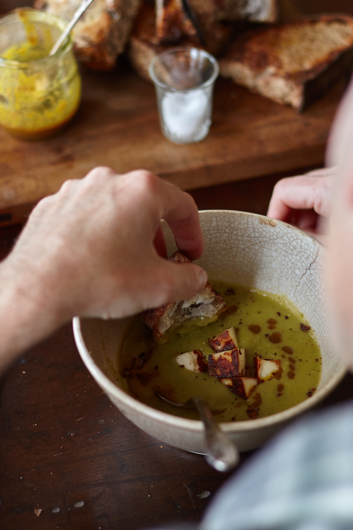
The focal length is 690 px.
Question: How far does the crusty sourdough slice at pixel (183, 307) lie from the point of view of this shot?
(a) 44 inches (b) 18 inches (c) 12 inches (d) 28 inches
Answer: b

Question: distance from point (30, 438) to the crackle glaze bowl at pixel (247, 267)?
(a) 7 inches (b) 4 inches (c) 1 inch (d) 2 inches
Answer: a

Question: Estimate the camera's range to point (29, 318).
(a) 14 inches (b) 8 inches (c) 4 inches
Answer: a

Question: Estimate how far from the lens the crackle glaze bowl at pixel (247, 267) is.
(a) 5 inches (b) 10 inches (c) 19 inches
Answer: c

Question: Distance, the crusty sourdough slice at pixel (183, 307) to point (169, 202)?
(a) 2 inches (b) 6 inches (c) 10 inches (d) 4 inches
Answer: d

Question: Depth to point (169, 202), please.
(a) 8 inches (b) 2 inches (c) 16 inches (d) 4 inches
Answer: c

